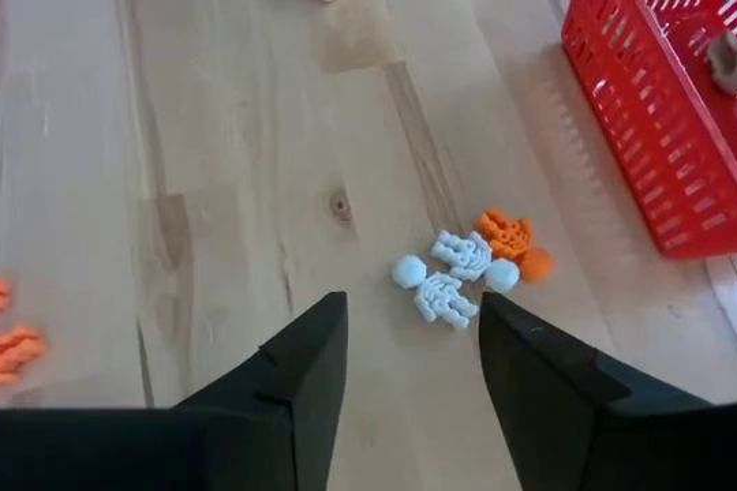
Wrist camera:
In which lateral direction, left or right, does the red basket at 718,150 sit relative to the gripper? From the hand's current position, the red basket is to the right.
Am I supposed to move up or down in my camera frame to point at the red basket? Pointing the TCP at the red basket means moving it in the image up.
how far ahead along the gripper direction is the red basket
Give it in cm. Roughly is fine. The fingertips would come level with the red basket after a forward move of 5 centimeters.
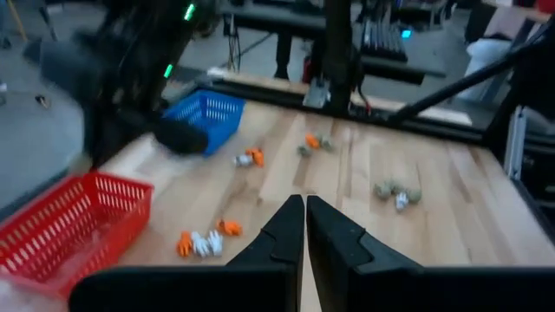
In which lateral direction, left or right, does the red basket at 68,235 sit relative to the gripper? From the hand's current position, the red basket at 68,235 is to the left.
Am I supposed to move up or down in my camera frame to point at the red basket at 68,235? Pointing the TCP at the red basket at 68,235 means moving it in the image down.
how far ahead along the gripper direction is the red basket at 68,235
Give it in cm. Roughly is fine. The fingertips would come level with the red basket at 68,235 after a forward move of 20 centimeters.
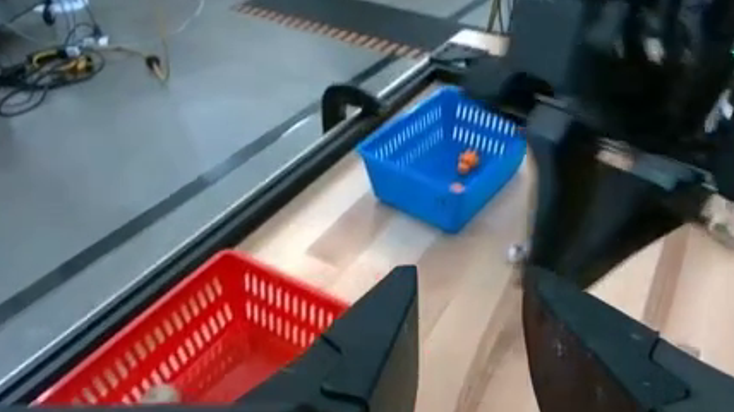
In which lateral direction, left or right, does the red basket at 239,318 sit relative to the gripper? From the hand's current position, the red basket is to the left.
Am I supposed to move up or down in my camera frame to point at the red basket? Pointing the TCP at the red basket means moving it in the image down.
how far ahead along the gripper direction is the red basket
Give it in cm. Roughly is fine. The fingertips would come level with the red basket after a forward move of 25 centimeters.
